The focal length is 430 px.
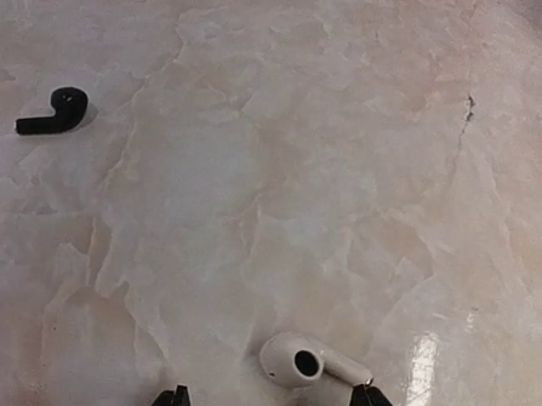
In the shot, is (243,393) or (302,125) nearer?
(243,393)

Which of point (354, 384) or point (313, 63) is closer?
point (354, 384)

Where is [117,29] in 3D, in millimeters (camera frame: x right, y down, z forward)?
(-77, -87, 194)

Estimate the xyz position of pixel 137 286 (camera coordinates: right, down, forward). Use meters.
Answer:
(-0.039, 0.025, 0.121)

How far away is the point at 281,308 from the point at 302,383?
0.078ft

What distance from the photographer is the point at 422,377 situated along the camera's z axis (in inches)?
4.46

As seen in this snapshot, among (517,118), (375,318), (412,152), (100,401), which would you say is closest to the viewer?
(100,401)

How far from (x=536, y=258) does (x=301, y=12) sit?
0.17m

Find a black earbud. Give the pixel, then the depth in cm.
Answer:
[69, 116], 15.0 cm

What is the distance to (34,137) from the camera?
0.15 meters

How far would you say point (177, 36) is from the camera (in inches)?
7.62

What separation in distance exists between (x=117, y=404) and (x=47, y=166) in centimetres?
8.9

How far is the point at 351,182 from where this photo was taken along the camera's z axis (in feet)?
0.50

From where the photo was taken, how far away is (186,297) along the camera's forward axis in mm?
121

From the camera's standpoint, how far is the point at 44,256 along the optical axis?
122mm

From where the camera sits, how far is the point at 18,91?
0.16m

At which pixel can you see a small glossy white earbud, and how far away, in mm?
[300,360], 106 mm

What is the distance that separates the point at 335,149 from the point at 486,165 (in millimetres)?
68

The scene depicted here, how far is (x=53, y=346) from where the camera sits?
0.11m
